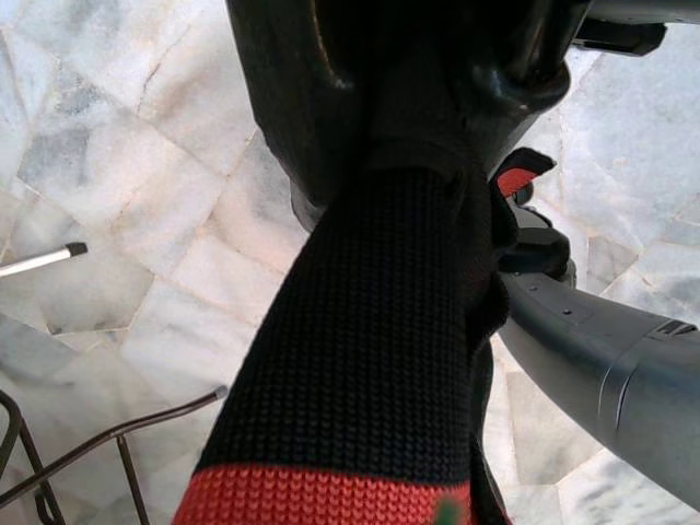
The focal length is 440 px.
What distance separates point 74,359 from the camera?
997mm

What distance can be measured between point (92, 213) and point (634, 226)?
100.8cm

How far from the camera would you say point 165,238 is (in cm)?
85.7

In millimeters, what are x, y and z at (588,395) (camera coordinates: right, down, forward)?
(148, 76, 267)

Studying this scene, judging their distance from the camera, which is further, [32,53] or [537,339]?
[32,53]

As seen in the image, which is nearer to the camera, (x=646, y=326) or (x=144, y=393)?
(x=646, y=326)

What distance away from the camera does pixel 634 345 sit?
9.92 inches

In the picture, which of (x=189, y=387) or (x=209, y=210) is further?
(x=189, y=387)

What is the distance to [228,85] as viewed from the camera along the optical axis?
737mm

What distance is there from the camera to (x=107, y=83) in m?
0.75

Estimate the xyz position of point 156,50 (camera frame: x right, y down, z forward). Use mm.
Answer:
(-320, -371, 726)

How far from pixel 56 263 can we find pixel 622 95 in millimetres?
1087

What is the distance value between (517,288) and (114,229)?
2.586 feet

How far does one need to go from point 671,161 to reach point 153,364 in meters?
1.08

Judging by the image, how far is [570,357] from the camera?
281 millimetres

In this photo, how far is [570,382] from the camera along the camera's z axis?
0.28 metres

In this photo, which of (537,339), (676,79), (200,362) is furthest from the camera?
(200,362)

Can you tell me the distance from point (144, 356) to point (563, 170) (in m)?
0.93

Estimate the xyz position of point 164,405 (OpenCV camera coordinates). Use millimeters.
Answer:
(-435, 314, 1031)

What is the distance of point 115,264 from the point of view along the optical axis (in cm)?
88.7

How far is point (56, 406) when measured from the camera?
3.502 feet

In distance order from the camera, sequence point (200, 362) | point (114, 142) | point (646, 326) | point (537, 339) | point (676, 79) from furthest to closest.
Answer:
1. point (200, 362)
2. point (114, 142)
3. point (676, 79)
4. point (537, 339)
5. point (646, 326)

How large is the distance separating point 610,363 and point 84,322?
3.316ft
